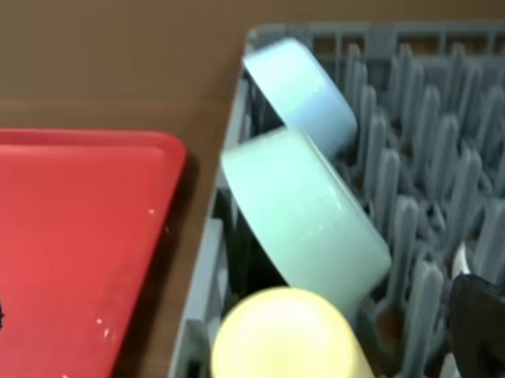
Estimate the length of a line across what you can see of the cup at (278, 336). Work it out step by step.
Actual size ≈ 5.4 cm
Edges: (217, 336), (355, 336)
Size in pixels = 355 - 217 = 138 px
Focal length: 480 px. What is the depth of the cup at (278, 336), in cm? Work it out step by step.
Depth = focal length * actual size / size in pixels = 480 * 5.4 / 138 = 18.8 cm
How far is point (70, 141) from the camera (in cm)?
53.8
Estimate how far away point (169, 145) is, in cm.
51.3
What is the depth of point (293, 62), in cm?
38.2
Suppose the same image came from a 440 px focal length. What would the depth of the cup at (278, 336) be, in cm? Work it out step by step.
Depth = focal length * actual size / size in pixels = 440 * 5.4 / 138 = 17.2 cm
